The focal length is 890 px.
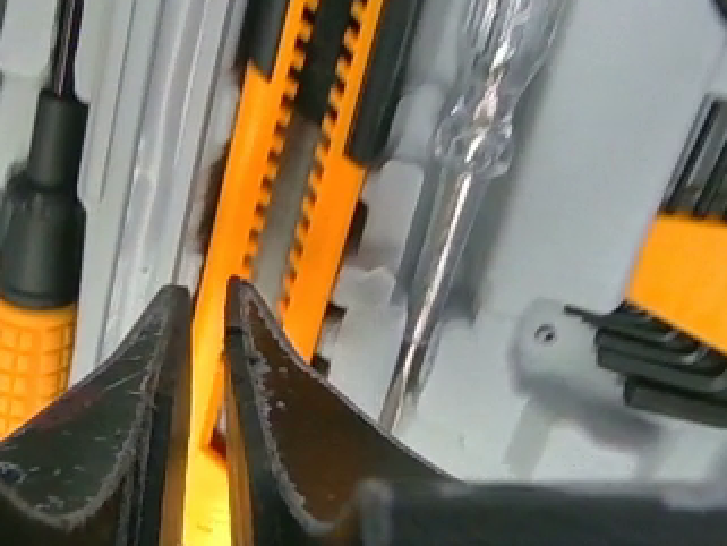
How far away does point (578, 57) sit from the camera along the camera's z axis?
0.466 feet

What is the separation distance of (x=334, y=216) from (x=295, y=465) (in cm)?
7.8

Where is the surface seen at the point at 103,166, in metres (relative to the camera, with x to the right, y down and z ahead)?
(-0.045, -0.018, 0.149)

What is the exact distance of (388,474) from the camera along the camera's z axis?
0.263 feet

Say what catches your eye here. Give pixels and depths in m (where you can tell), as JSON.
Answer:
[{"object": "clear tester screwdriver", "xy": [508, 16]}, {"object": "small screwdriver", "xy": [32, 277], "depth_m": 0.162}, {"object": "orange-and-black utility knife", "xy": [304, 64], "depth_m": 0.144}]

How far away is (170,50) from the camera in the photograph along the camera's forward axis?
142mm

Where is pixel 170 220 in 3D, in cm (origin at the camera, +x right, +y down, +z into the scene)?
(-3.4, -0.9, 15.3)

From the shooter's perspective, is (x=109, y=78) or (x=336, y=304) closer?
(x=109, y=78)

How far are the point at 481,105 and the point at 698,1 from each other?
0.035m

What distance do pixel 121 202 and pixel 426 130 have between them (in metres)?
0.055

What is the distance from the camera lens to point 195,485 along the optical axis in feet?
0.579

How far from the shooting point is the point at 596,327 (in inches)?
6.53

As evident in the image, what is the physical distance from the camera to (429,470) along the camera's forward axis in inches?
3.25

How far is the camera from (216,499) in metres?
0.178

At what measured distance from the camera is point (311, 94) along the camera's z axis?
5.75 inches

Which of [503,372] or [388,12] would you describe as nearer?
[388,12]
